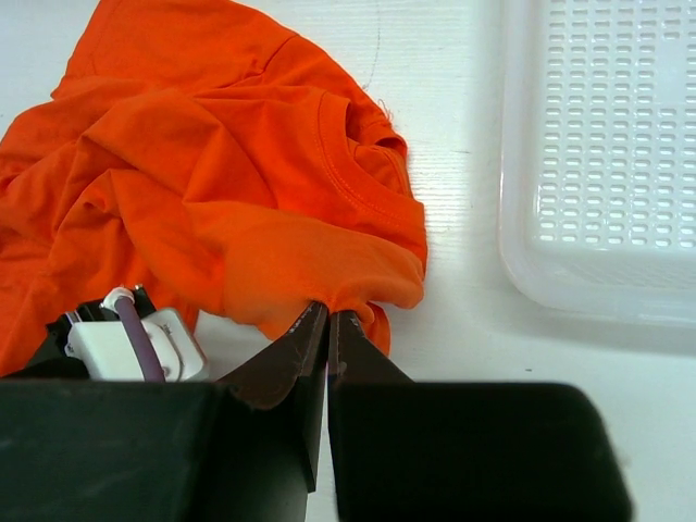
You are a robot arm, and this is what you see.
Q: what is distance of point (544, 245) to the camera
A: Around 0.322 m.
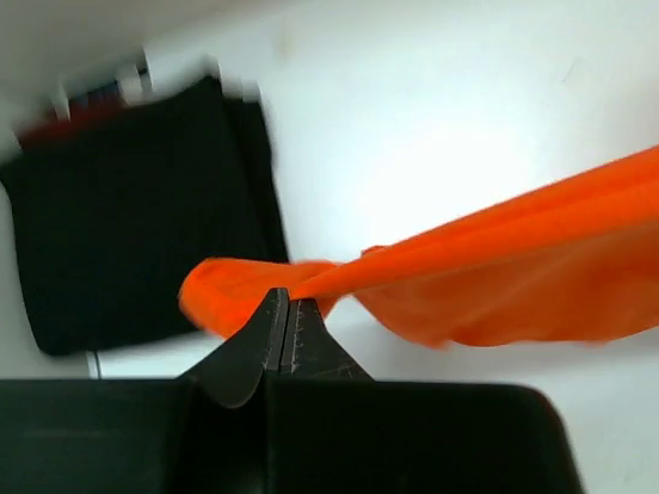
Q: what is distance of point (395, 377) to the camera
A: Around 0.409 m.
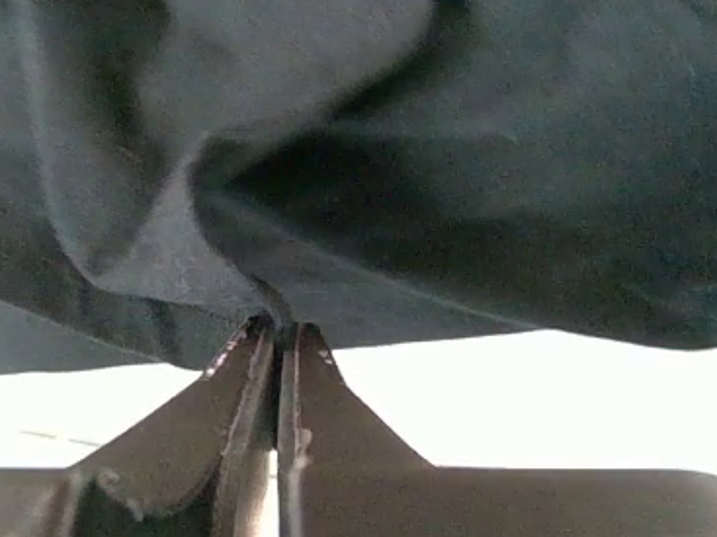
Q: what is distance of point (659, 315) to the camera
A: Around 0.157 m.
